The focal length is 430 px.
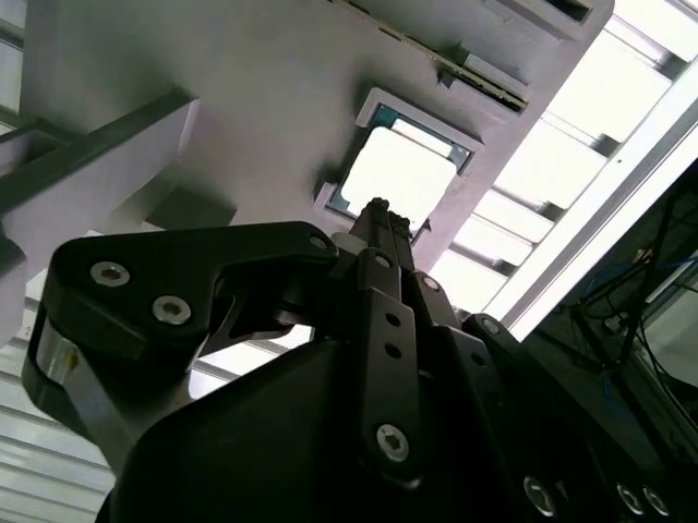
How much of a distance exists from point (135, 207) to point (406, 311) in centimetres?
18.4

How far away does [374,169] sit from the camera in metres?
0.195

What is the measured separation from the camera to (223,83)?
193 millimetres

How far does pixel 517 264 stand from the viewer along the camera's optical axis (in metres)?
0.244

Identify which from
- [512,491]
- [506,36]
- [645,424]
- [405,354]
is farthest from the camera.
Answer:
[645,424]

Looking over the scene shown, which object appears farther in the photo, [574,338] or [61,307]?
[574,338]

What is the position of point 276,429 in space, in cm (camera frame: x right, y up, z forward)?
(-1.1, -2.6, 6.4)

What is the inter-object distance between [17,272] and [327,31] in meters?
0.146

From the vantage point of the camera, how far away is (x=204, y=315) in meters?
0.075

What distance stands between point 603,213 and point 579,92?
67mm

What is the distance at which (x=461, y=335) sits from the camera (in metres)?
0.100

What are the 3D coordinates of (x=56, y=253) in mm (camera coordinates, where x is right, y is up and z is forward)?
(-49, 1, 72)

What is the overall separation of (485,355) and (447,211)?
0.134m

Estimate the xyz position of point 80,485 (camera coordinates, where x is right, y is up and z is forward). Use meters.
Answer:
(-0.236, -0.200, 0.378)

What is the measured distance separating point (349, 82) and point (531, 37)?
0.078 meters

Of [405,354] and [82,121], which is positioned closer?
[405,354]

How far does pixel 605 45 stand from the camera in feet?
0.604

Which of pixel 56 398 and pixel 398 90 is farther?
pixel 398 90

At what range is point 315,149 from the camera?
0.207m

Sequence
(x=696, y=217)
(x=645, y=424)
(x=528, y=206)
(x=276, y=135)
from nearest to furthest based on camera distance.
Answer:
(x=276, y=135) < (x=528, y=206) < (x=645, y=424) < (x=696, y=217)

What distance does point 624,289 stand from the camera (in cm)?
113.3

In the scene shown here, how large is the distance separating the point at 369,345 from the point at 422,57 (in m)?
0.148

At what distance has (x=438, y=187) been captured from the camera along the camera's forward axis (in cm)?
19.8
